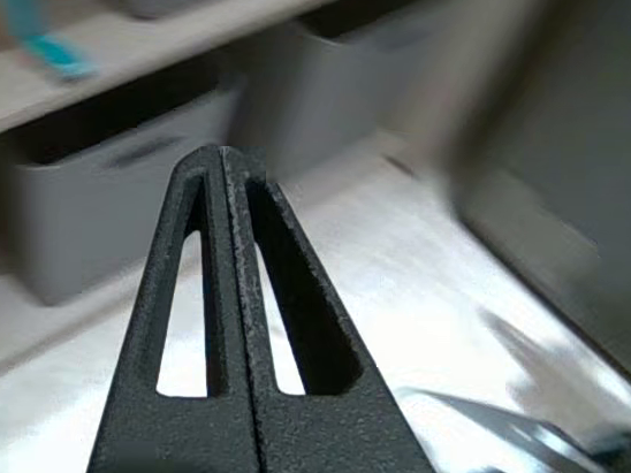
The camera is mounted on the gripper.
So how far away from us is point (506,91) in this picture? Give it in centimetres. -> Roughly 110.3 centimetres from the viewpoint.
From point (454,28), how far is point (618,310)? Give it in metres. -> Estimated: 0.428 metres.
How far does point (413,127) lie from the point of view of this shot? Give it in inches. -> 47.7 inches.
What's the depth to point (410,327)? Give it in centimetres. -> That's 108.3 centimetres.
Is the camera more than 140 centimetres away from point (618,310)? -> No
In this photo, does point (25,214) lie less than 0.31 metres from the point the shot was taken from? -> No
